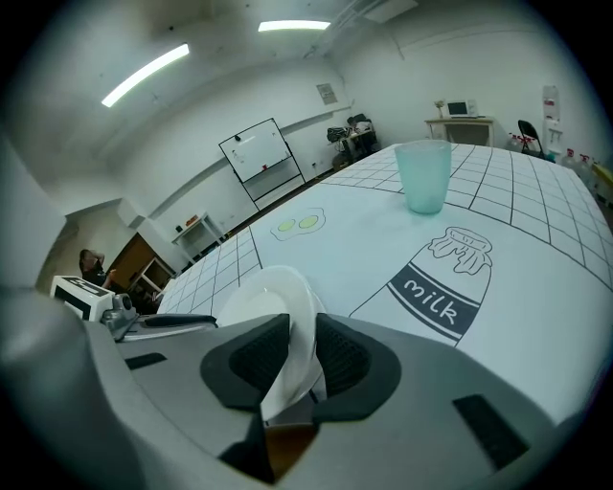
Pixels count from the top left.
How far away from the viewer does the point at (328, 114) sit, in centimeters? I'd estimate 288.7 cm.
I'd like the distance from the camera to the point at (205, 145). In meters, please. I'd say 2.183 m.
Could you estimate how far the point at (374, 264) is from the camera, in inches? About 6.4 in.
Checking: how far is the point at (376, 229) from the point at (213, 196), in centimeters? My estimate is 331.1 cm.
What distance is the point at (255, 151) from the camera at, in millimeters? 2488 mm or so.
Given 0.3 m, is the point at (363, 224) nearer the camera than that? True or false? true
